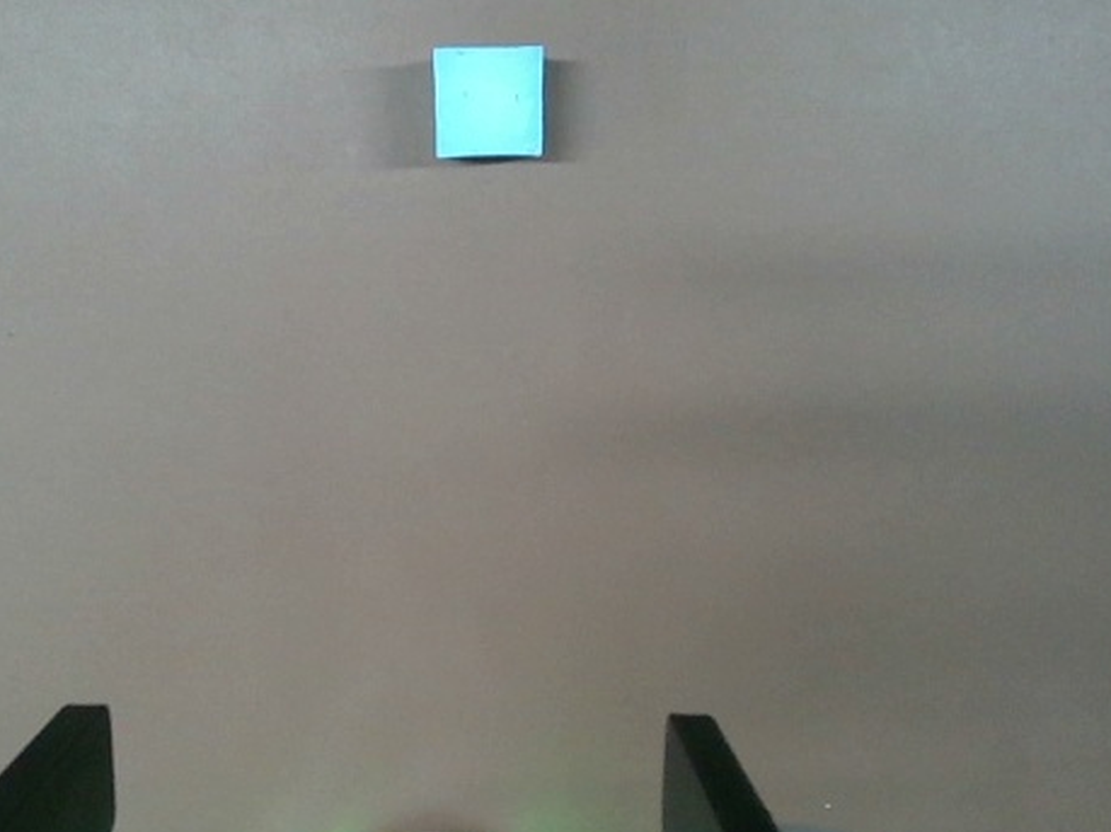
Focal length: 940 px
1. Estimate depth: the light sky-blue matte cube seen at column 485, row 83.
Close to 52.3 centimetres.
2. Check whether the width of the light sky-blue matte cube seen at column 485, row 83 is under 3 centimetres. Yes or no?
no
